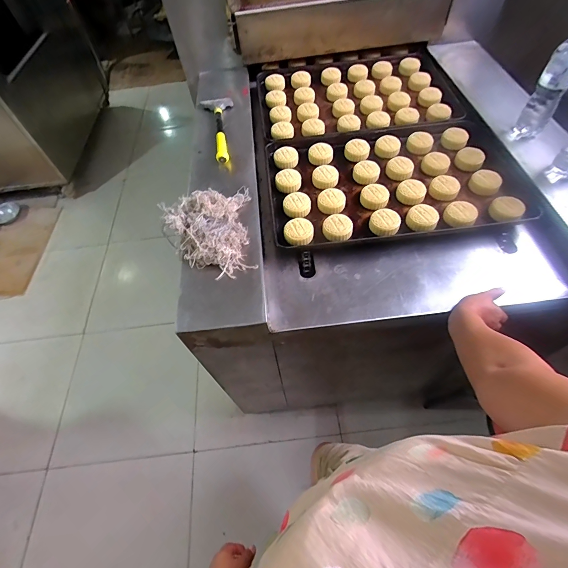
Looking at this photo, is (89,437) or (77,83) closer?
(89,437)

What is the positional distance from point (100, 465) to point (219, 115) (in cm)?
140.2

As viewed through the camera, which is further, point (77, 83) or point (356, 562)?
point (77, 83)

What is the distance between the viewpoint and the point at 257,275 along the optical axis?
2.164 feet

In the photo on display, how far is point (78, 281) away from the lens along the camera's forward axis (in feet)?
5.905

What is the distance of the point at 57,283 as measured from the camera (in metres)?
1.788

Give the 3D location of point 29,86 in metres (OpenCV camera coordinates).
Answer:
(-1.414, -1.096, 1.771)

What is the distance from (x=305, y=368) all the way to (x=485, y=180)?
26.44 inches

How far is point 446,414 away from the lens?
4.385 feet

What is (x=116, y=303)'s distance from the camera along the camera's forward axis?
178.7 centimetres

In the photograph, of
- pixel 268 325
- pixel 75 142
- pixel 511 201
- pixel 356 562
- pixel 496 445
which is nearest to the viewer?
pixel 356 562

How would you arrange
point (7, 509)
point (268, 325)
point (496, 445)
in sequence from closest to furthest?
1. point (496, 445)
2. point (268, 325)
3. point (7, 509)

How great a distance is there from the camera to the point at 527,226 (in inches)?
28.09

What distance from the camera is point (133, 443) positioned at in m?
1.343

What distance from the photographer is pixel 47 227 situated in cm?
201.3

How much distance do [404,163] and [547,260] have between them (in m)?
0.392

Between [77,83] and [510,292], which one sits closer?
[510,292]

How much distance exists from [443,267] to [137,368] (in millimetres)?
1358

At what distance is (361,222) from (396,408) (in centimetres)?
94.1

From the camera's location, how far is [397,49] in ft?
3.476

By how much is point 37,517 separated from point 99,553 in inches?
11.14

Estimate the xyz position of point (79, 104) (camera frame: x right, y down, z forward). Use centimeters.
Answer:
(-140.8, -123.5, 219.3)

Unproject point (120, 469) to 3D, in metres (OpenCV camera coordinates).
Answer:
(-0.664, 0.756, 1.299)
